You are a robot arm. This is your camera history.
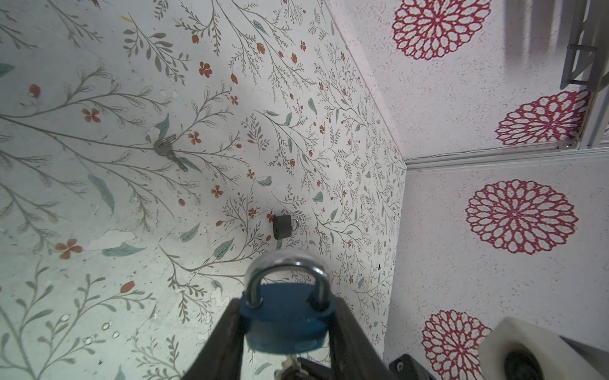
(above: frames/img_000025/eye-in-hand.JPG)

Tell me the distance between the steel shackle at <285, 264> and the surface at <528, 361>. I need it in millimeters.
115 mm

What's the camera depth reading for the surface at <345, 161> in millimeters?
479 mm

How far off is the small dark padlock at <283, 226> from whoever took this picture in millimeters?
320 mm

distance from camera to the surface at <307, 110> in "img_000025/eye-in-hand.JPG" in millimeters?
390 mm

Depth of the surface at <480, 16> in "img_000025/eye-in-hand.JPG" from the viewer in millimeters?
425 mm

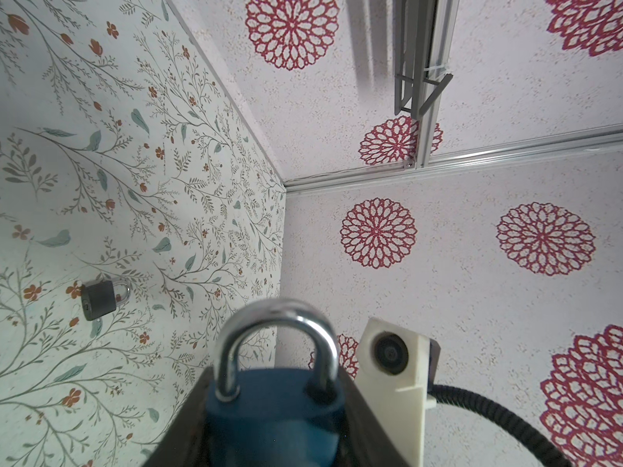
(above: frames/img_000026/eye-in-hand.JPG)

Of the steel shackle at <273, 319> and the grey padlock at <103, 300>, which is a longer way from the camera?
the grey padlock

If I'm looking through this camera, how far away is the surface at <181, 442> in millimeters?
59 mm

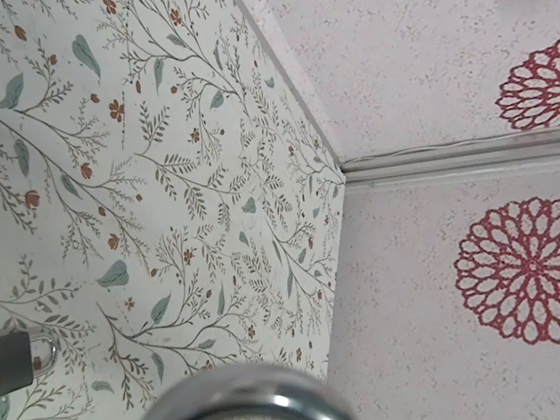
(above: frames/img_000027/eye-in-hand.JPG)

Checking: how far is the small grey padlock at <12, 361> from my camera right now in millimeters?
299 mm

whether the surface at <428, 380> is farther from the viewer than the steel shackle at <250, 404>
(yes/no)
yes

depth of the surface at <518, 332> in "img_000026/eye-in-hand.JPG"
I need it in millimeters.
630 mm

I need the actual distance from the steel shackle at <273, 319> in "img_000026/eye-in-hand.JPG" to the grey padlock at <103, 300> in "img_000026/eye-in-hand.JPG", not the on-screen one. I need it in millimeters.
282 mm

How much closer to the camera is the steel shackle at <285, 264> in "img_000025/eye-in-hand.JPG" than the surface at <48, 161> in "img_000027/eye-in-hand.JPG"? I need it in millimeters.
272 mm

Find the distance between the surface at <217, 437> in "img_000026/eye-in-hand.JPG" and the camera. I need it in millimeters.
67 mm

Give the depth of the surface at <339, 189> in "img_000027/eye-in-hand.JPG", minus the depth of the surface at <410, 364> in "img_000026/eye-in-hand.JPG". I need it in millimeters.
703 mm

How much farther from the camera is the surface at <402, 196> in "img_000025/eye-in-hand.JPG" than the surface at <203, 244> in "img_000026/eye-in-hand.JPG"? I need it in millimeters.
321 mm

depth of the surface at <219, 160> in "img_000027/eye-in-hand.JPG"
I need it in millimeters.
543 mm

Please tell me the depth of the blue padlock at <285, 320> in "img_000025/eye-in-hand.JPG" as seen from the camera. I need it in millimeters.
81 mm

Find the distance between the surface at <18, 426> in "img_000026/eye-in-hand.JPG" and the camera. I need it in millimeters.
183 mm

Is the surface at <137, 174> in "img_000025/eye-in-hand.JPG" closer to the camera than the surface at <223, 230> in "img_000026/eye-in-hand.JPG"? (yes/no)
yes

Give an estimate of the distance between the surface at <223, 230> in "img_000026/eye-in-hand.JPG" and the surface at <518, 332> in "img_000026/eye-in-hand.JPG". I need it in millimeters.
656 mm

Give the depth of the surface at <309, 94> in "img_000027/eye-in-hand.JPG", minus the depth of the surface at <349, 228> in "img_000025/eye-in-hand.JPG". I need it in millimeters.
314 mm

